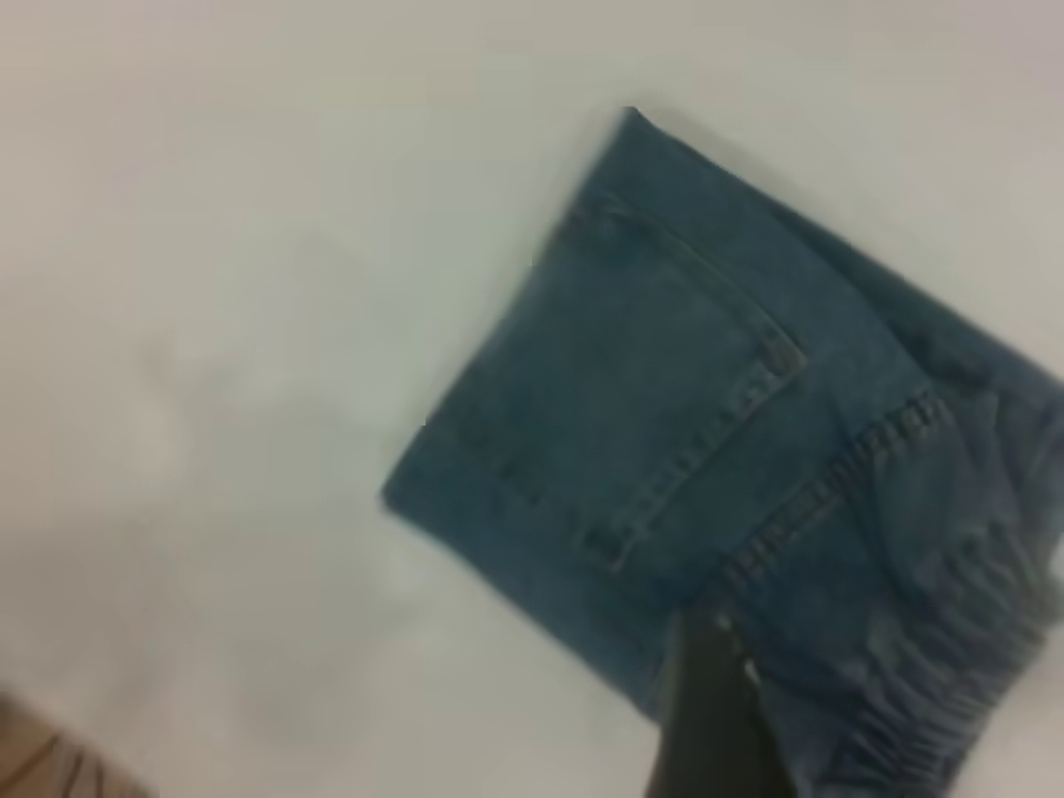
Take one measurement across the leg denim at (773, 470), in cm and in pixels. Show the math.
Actual size ≈ 21.3 cm
Endpoints: (627, 695), (899, 279)
Size in pixels = √((899 − 627)² + (695 − 279)²) = 497 px
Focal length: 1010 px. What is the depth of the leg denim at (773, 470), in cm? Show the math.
Depth = focal length × actual size / size in pixels = 1010 × 21.3 / 497 = 43.3 cm
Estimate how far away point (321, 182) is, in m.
0.47
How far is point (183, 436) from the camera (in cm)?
48.1
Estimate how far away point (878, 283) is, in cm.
43.4
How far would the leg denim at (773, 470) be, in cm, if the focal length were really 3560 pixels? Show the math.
Depth = focal length × actual size / size in pixels = 3560 × 21.3 / 497 = 152.6 cm
